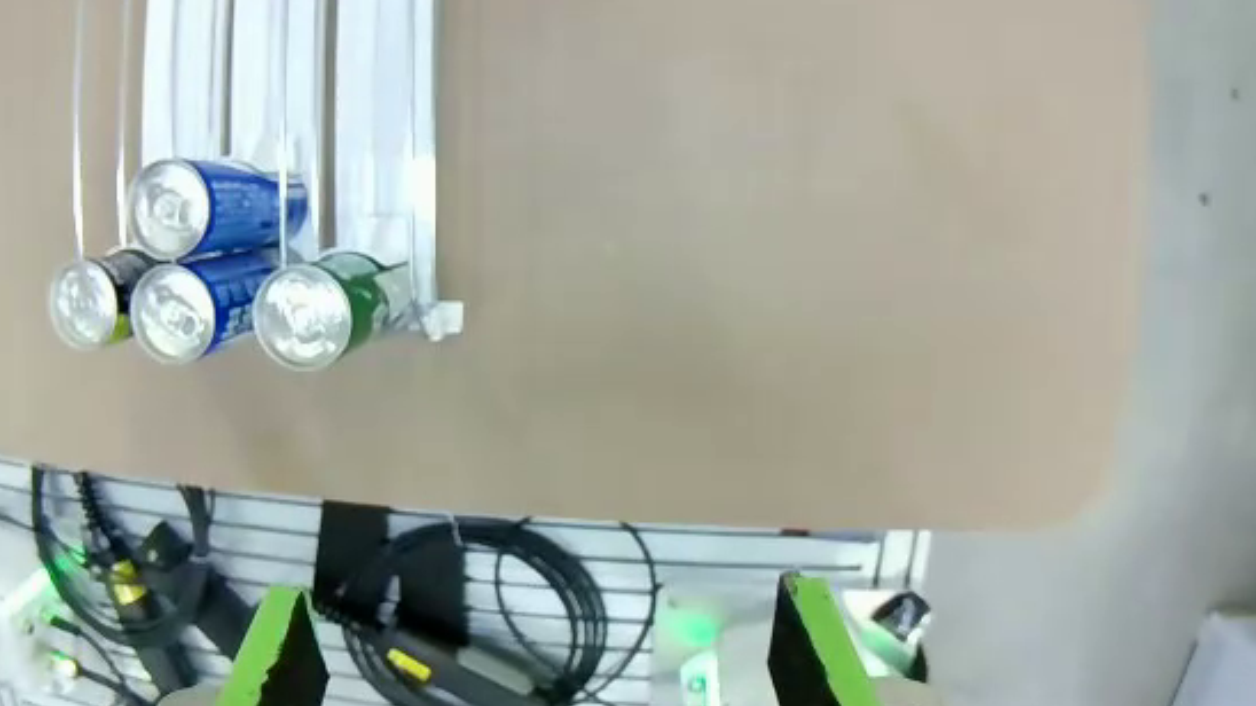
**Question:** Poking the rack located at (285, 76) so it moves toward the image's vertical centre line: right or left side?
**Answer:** left

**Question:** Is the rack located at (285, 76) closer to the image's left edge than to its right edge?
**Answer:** yes

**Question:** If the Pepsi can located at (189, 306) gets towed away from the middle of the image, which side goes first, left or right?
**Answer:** left

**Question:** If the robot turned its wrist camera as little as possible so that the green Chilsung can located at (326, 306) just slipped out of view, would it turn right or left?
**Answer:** right

